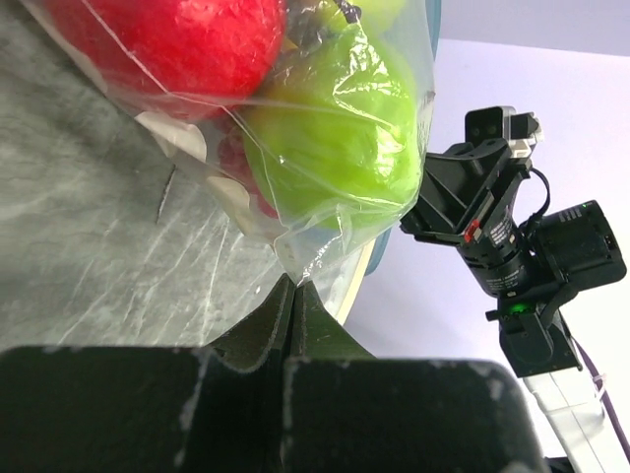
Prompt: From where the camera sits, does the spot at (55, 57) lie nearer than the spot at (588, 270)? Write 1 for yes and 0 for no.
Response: 1

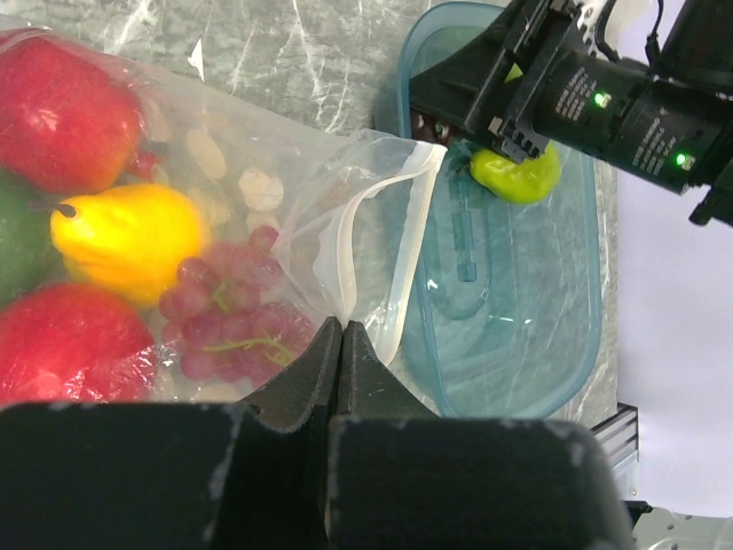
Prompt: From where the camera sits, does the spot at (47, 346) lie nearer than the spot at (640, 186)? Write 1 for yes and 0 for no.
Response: 1

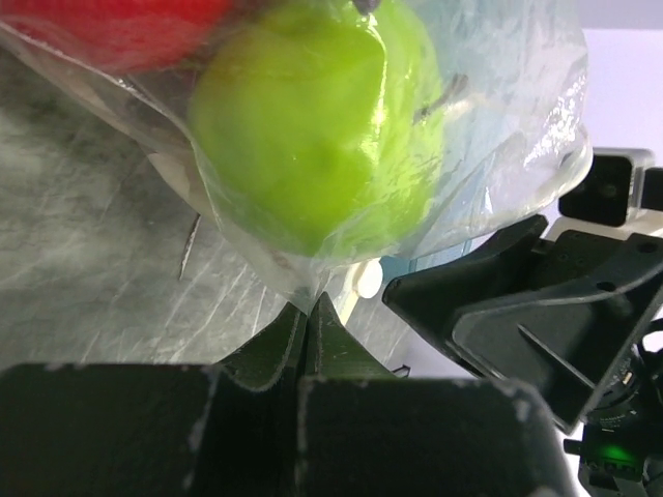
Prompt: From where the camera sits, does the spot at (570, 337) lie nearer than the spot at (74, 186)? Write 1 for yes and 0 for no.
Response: 0

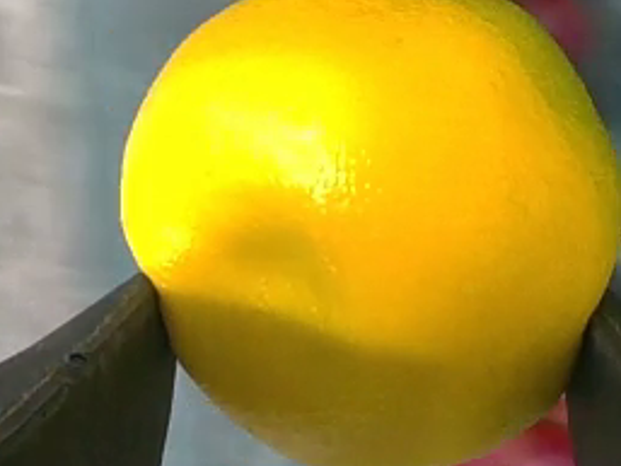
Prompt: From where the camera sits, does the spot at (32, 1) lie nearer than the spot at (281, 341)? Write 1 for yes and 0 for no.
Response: 0

